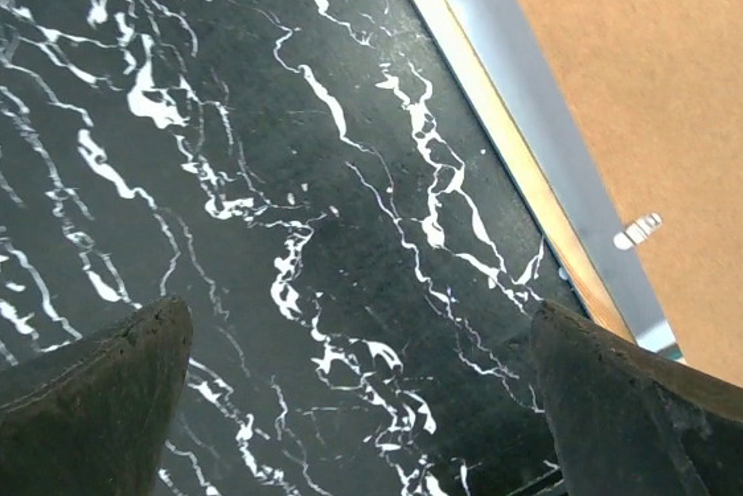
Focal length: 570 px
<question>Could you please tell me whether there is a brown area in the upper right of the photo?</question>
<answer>Yes, there is a plain brown area in the upper right.</answer>
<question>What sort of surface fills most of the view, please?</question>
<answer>Most of the view is a dark, marble-like surface.</answer>
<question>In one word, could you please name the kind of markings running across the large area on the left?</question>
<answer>Veins</answer>
<question>left or right for the pale strip @ (538, 115)</question>
<answer>right</answer>
